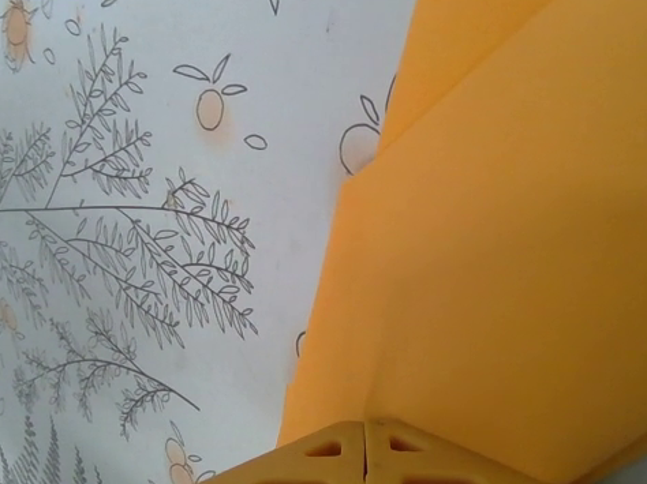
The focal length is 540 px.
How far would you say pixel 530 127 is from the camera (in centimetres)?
6.4

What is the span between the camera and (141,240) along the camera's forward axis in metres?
0.135

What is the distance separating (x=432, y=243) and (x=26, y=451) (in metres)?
0.209

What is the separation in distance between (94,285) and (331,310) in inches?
3.54

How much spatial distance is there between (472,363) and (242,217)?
55mm

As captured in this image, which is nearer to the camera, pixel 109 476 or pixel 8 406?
pixel 109 476

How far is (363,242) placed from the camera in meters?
0.085

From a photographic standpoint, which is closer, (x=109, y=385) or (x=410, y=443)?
(x=410, y=443)

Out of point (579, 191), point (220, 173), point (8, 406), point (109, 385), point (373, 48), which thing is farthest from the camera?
point (8, 406)

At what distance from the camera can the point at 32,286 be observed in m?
0.186

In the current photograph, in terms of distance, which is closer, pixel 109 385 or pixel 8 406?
pixel 109 385

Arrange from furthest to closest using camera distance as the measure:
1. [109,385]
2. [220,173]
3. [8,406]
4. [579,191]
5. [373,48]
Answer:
[8,406], [109,385], [220,173], [373,48], [579,191]

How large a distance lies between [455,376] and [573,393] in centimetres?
1.7

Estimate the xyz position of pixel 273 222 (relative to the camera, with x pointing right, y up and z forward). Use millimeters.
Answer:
(-9, 4, 102)

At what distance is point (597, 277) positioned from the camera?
0.197 ft

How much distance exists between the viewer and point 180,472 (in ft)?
0.460

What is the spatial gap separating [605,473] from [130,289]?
0.381 ft

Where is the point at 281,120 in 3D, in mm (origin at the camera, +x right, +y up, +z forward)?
(-7, 22, 97)

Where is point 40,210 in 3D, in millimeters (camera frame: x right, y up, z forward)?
(-86, 10, 171)

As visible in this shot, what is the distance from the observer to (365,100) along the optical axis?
0.084m

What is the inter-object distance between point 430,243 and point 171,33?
7.5cm

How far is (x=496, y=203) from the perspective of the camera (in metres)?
0.068

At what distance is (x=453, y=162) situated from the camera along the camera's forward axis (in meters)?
0.071
